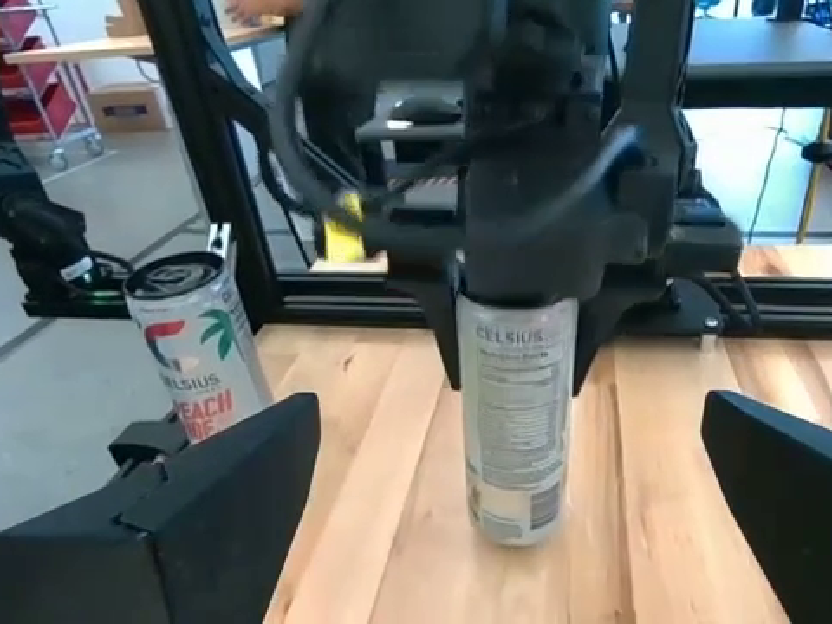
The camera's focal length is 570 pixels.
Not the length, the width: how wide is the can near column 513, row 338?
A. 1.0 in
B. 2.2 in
B
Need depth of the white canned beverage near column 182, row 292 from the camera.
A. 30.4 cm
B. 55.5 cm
A
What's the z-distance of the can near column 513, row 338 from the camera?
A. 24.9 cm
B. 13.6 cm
A
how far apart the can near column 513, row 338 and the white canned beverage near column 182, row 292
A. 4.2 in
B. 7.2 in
B
